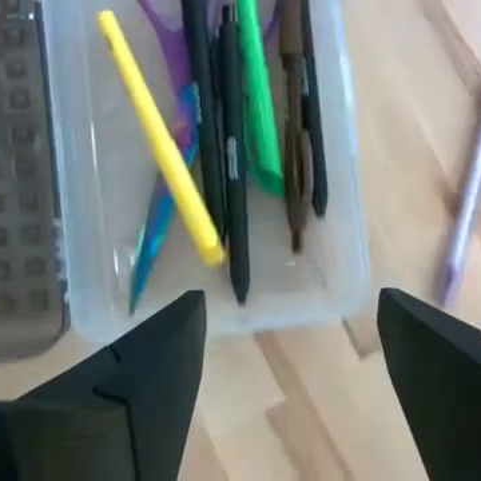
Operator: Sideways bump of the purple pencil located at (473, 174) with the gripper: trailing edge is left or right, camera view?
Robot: left
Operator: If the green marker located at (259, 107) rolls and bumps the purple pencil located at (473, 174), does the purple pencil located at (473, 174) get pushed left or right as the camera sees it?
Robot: right
